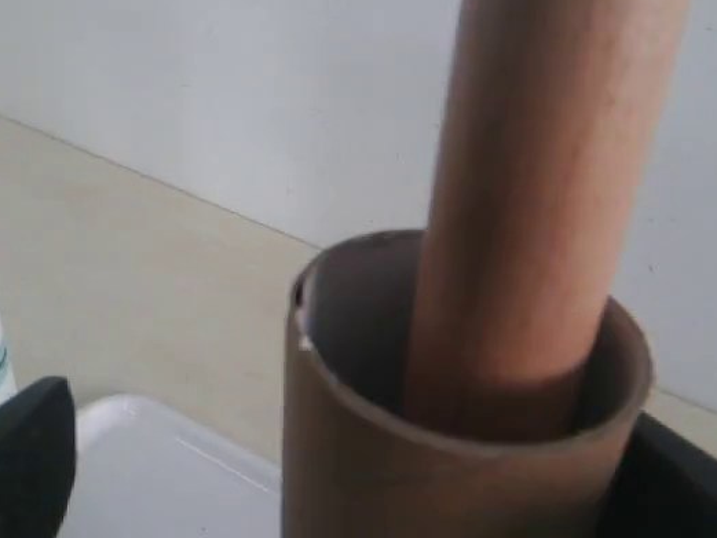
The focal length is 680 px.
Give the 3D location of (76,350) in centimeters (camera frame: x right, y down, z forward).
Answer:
(-20.7, 5.9, 49.2)

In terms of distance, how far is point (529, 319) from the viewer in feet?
0.281

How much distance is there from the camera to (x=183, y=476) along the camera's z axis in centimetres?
40.1

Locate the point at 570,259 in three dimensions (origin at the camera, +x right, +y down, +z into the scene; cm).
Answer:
(2.5, -0.1, 8.3)

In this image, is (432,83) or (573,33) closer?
(573,33)

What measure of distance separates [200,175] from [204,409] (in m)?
0.318

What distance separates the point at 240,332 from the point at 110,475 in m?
0.154

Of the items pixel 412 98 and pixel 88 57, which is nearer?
pixel 412 98

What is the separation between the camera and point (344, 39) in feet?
1.737

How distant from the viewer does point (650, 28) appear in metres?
0.071

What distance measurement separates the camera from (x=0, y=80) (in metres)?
0.837

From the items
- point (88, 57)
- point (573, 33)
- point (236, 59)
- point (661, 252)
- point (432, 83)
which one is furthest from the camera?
point (88, 57)

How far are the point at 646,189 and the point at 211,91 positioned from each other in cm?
39.4

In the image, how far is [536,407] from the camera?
9.3 centimetres

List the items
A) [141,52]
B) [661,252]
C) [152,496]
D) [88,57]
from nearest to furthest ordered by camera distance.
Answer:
[152,496] → [661,252] → [141,52] → [88,57]

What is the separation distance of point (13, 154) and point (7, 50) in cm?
13.3

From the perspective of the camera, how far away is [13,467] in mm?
95

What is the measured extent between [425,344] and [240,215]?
610 mm

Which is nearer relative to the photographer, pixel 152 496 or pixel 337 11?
pixel 152 496

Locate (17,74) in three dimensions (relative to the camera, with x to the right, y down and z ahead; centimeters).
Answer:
(-41.8, -23.7, 81.1)

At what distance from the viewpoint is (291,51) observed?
564 mm

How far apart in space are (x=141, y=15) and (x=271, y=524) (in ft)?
1.643

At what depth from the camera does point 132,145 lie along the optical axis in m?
0.738
